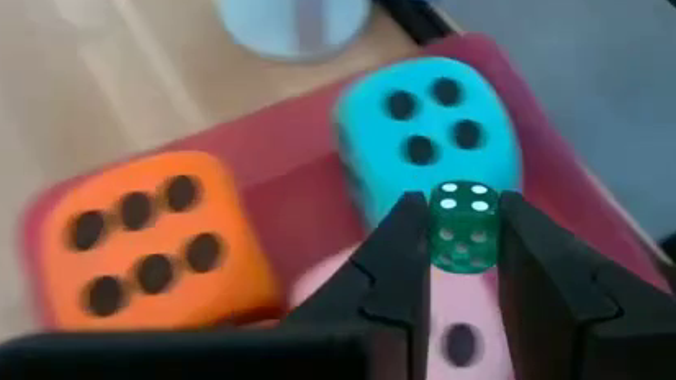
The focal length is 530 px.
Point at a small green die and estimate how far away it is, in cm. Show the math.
Location: (464, 228)
Endpoints: (465, 180), (465, 272)
Apparent size = 272 - 180 = 92 px
Actual size ~ 1.8 cm
Depth = focal length * actual size / apparent size = 530 * 1.8 / 92 = 10.4 cm
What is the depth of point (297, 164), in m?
0.326
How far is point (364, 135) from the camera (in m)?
0.257
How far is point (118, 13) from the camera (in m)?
0.360
